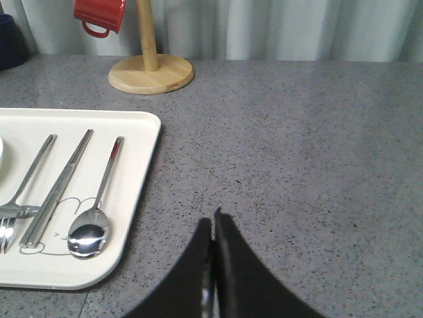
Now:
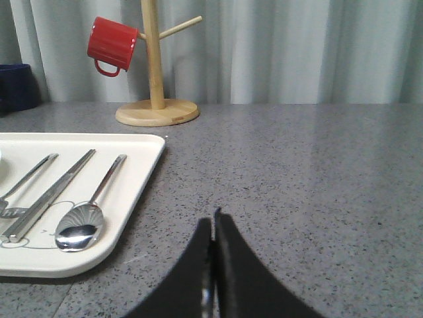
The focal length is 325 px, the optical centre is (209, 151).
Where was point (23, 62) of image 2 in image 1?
[4, 12]
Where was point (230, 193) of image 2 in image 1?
[224, 187]
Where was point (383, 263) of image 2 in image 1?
[351, 270]
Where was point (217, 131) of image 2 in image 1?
[212, 102]
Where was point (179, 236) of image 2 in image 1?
[177, 239]
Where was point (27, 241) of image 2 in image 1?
[43, 246]
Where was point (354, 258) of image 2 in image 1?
[328, 264]
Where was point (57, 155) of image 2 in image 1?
[57, 136]
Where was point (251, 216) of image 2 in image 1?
[241, 216]
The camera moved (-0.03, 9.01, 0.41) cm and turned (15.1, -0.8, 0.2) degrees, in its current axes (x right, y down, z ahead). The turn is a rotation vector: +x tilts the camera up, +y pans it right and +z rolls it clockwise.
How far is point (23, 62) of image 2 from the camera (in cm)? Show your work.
Same point in image 1: (4, 12)
Lens distortion: small
With the camera's turn undone = (4, 12) rotated by (-15.1, 0.8, -0.2) degrees = (24, 106)
Shift in y = 106 − 62 = 44 px
Pixels from centre = 106 − 151 = -45 px
Depth = (focal length × move down − pixels from centre × move ahead) ÷ shift = (325 × 9.01 − (-45) × 0.41) ÷ 44 = (2928.25 − (-18.45)) ÷ 44 = 2946.7 ÷ 44 = 67.0 cm
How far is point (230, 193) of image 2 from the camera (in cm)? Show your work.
Same point in image 1: (224, 187)
Lens distortion: small
With the camera's turn undone = (224, 187) rotated by (-15.1, 0.8, -0.2) degrees = (230, 279)
Shift in y = 279 − 193 = 86 px
Pixels from centre = 279 − 151 = 128 px
Depth = (focal length × move down − pixels from centre × move ahead) ÷ shift = (325 × 9.01 − 128 × 0.41) ÷ 86 = (2928.25 − 52.48) ÷ 86 = 2875.77 ÷ 86 = 33.4 cm
